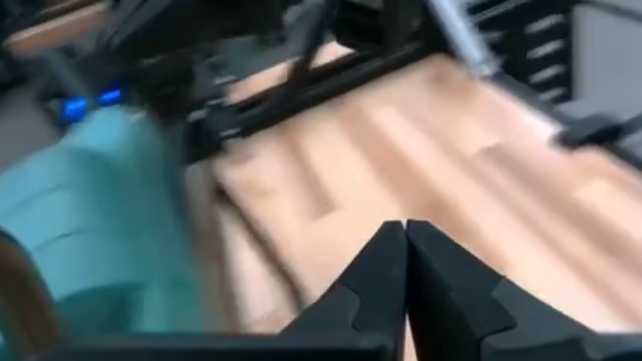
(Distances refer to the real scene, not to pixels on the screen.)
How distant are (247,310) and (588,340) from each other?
0.409 meters

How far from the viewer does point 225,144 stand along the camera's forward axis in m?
0.650

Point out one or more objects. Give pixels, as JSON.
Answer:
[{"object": "teal slide", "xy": [105, 213]}]

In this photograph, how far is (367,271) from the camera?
77mm

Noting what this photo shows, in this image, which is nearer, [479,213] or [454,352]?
[454,352]

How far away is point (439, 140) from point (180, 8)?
0.368 meters

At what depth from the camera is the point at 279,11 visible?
23.5cm

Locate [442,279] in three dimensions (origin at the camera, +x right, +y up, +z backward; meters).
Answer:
(0.018, -0.015, -0.073)

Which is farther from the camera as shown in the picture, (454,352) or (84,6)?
(84,6)

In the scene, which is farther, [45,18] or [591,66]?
[591,66]

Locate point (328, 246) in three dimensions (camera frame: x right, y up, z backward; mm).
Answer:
(8, -60, -451)

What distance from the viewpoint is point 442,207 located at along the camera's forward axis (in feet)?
1.452

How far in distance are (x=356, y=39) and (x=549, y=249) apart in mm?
240

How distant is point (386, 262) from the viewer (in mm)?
79

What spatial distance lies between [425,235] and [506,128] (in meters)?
0.450

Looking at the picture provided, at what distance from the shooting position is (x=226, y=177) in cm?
60.3

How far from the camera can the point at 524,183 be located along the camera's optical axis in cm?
42.9

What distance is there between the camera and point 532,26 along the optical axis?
70.1 centimetres
